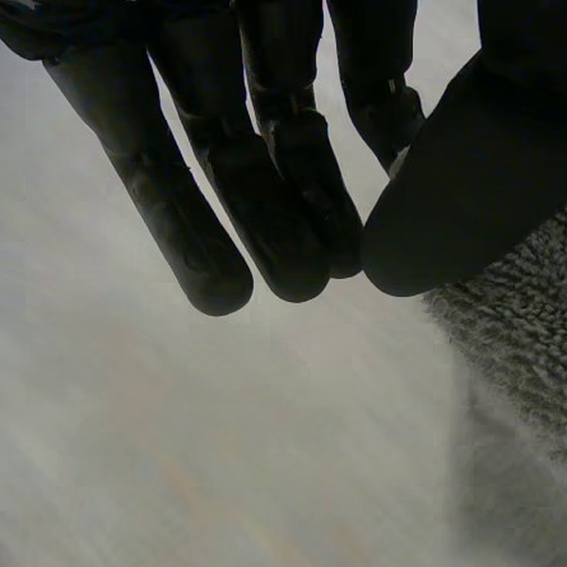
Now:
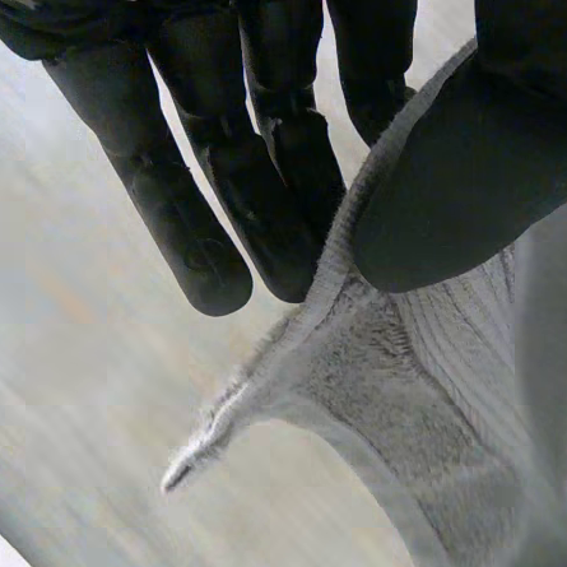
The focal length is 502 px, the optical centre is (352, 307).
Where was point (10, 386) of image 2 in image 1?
[77, 526]
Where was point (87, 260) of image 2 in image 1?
[166, 396]
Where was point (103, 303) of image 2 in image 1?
[178, 444]
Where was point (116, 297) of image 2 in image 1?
[191, 438]
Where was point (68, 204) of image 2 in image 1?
[154, 338]
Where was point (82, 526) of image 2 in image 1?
out of view
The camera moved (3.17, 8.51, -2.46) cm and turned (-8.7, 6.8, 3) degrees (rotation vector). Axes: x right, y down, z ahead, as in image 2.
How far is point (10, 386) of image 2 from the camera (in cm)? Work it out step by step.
Same point in image 1: (77, 526)
Lens distortion: small
With the camera's turn undone = (77, 526) rotated by (8.7, -6.8, -3) degrees = (23, 468)
Shift in y = 468 - 386 = 82 px
Pixels from centre = 468 - 307 = 161 px
Depth = (focal length × move down - pixels from centre × move ahead) / shift = (502 × 8.51 - 161 × (-2.46)) / 82 = (4272.02 - (-396.06)) / 82 = 4668.08 / 82 = 56.9 cm
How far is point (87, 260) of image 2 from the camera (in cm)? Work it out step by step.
Same point in image 1: (166, 396)
Lens distortion: small
With the camera's turn undone = (166, 396) rotated by (8.7, -6.8, -3) degrees = (102, 333)
Shift in y = 333 - 260 = 73 px
Pixels from centre = 333 - 307 = 26 px
Depth = (focal length × move down - pixels from centre × move ahead) / shift = (502 × 8.51 - 26 × (-2.46)) / 73 = (4272.02 - (-63.96)) / 73 = 4335.98 / 73 = 59.4 cm
